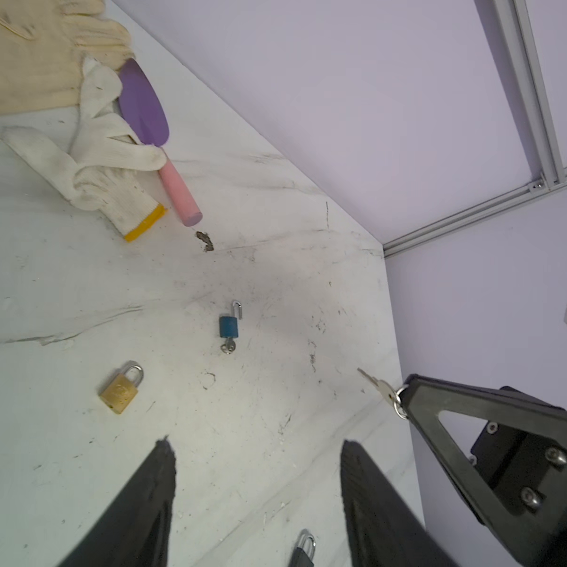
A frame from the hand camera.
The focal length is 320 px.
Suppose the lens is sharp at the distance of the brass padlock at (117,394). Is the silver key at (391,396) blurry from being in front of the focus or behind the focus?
in front of the focus
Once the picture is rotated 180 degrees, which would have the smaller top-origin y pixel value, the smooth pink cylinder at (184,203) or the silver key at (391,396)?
the silver key
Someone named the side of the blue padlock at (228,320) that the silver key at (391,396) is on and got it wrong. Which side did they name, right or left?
left
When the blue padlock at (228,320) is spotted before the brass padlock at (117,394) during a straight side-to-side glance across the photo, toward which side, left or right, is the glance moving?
left
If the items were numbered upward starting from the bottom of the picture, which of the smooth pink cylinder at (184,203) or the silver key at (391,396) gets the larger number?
the smooth pink cylinder
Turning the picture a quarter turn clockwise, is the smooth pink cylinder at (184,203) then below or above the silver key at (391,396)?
above
